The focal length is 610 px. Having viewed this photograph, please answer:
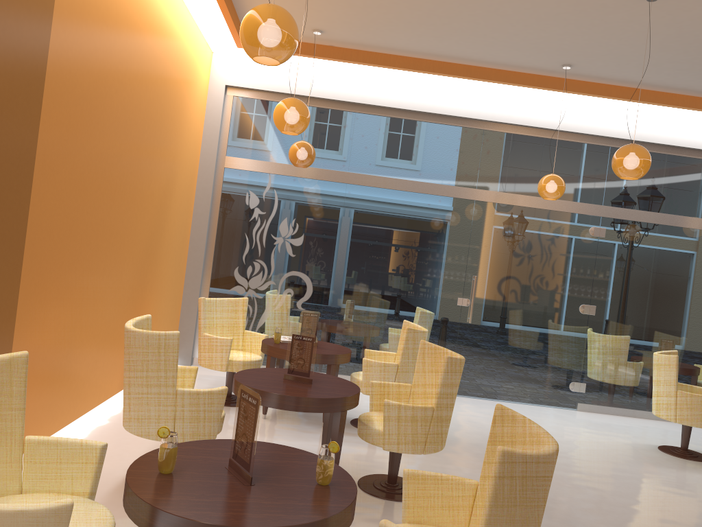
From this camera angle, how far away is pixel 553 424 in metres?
6.85

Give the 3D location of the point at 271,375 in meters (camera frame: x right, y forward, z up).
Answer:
(-0.56, 4.29, -0.79)

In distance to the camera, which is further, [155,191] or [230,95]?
[230,95]

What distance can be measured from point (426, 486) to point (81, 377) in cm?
306

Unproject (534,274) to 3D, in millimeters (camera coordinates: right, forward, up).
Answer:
(2335, 7740, -144)

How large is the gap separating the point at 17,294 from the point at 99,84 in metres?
1.62

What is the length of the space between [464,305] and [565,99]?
9.39 ft

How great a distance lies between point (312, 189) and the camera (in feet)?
25.0

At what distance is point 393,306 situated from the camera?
25.2ft

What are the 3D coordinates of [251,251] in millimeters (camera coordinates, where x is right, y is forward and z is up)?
(-1241, 7617, 150)

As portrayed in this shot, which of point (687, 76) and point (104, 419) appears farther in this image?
point (687, 76)

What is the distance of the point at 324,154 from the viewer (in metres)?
7.63

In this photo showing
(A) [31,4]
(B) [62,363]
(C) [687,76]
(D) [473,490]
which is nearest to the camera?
(D) [473,490]

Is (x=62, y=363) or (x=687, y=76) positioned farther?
(x=687, y=76)

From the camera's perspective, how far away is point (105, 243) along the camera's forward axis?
186 inches

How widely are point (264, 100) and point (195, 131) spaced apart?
3.37 feet

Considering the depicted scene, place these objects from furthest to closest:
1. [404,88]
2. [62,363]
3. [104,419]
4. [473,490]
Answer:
[404,88] → [104,419] → [62,363] → [473,490]

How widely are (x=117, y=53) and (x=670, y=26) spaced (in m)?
4.75

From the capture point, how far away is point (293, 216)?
7.63 m

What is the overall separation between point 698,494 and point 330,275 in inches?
175

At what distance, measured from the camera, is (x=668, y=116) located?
769cm

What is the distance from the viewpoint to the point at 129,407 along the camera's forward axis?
367cm

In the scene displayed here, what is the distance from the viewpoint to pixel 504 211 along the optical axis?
7721 mm
